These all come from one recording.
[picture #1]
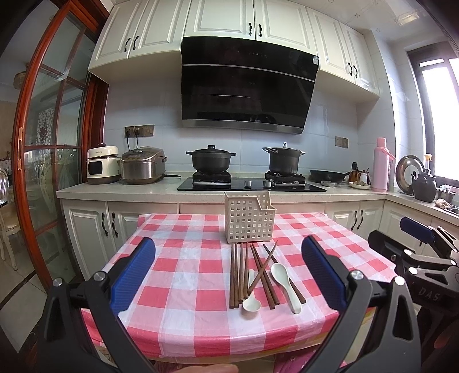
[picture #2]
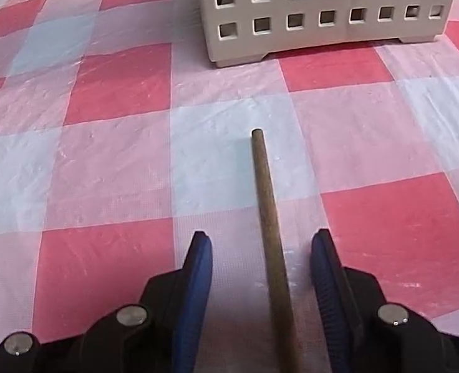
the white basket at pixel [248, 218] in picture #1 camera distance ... 20.0 inches
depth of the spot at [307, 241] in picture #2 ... 5.3 inches
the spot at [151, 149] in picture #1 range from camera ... 39.6 inches
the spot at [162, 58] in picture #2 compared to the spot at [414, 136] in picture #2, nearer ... the spot at [414, 136] in picture #2
